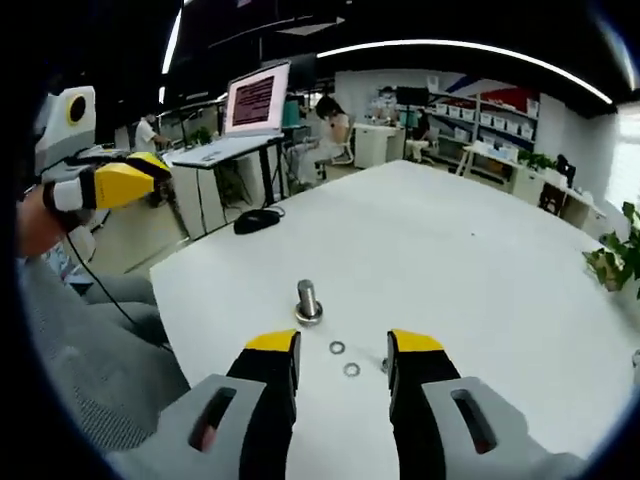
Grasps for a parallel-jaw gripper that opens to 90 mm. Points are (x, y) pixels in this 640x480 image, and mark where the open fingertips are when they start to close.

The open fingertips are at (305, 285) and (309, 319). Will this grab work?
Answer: Yes

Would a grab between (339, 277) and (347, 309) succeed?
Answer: No

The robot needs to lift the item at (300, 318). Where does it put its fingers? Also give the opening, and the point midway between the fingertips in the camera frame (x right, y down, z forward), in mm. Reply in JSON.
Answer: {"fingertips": [[287, 306], [328, 300]], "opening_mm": 51, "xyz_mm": [-36, 78, 246]}

